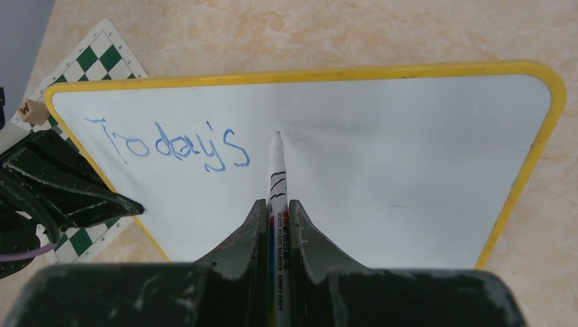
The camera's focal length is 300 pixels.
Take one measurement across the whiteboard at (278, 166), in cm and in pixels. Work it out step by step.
Actual size ~ 34.3 cm
Edge pixels: (95, 166), (523, 166)
Size in the image = 523 - 95 = 428 px
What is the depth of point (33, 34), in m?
0.569
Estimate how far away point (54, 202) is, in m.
0.296
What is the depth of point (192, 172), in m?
0.251
